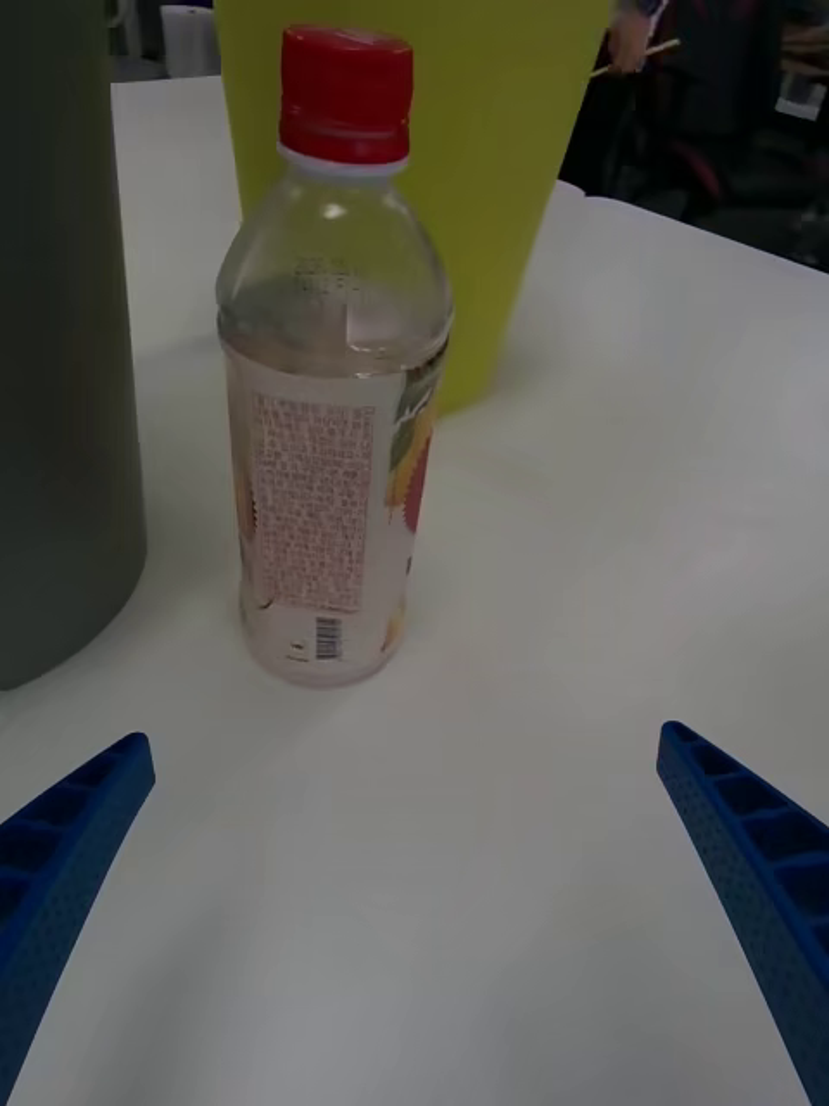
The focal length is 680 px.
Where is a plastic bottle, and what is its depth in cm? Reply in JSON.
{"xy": [334, 374], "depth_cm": 17.7}
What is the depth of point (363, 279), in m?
0.171
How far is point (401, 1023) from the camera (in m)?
0.194
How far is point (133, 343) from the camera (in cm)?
43.2
